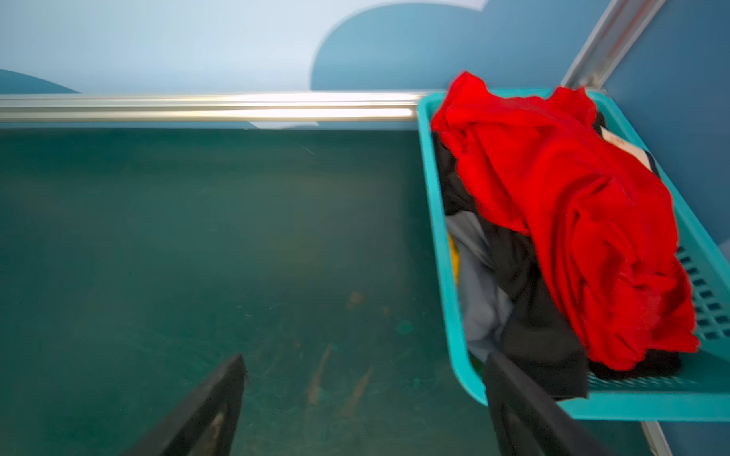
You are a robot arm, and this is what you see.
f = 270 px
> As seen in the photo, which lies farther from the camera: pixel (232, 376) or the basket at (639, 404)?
The basket at (639, 404).
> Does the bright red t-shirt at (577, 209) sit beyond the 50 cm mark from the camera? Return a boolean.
False
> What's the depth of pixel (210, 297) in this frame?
~35 cm.
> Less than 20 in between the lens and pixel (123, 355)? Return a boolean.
True
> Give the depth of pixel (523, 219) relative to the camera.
~26 cm.
